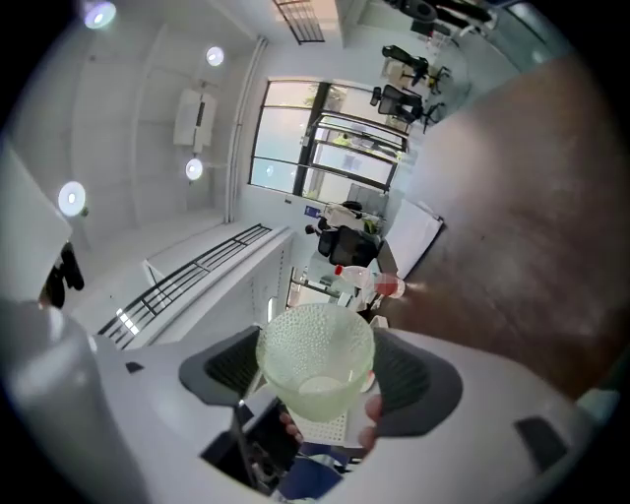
[INFO] the cup seen at [316, 339] depth: 0.09 m
[INFO] distance from camera to point [301, 262]: 4.80 m
[INFO] point [297, 192] camera depth: 4.10 m
[INFO] point [245, 234] distance from viewpoint: 3.91 m
[INFO] point [200, 206] camera depth: 3.96 m
[INFO] depth to point [313, 205]: 3.95 m
